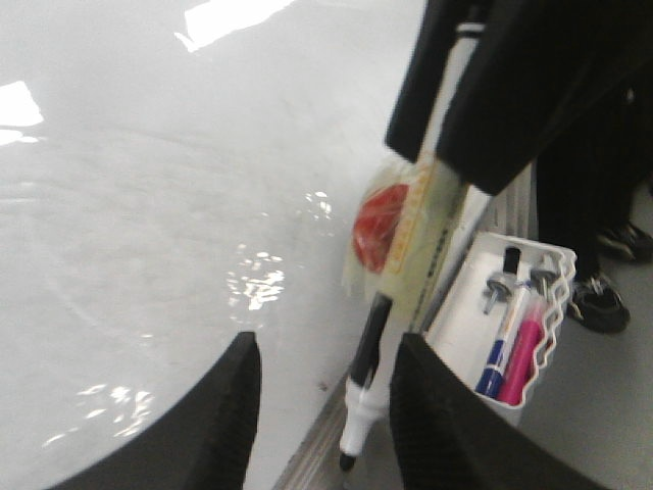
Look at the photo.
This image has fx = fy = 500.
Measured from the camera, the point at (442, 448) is 7.7 cm away.
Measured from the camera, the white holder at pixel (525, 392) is 37.5 cm away.
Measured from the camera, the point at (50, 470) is 15.1 cm away.
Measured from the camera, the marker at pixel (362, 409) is 16.3 cm away.
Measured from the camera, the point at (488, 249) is 53.0 cm away.
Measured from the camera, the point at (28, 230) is 17.5 cm away.
